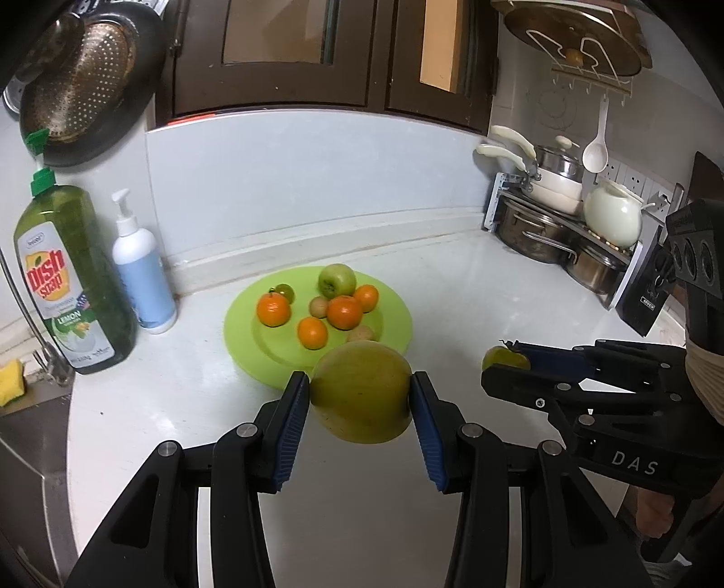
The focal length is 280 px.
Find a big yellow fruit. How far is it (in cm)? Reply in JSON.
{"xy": [360, 382], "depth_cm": 10.7}
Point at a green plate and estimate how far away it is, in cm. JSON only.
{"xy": [265, 352], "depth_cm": 28.6}
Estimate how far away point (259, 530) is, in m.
0.04
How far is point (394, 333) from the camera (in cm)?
31.5
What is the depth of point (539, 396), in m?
0.10
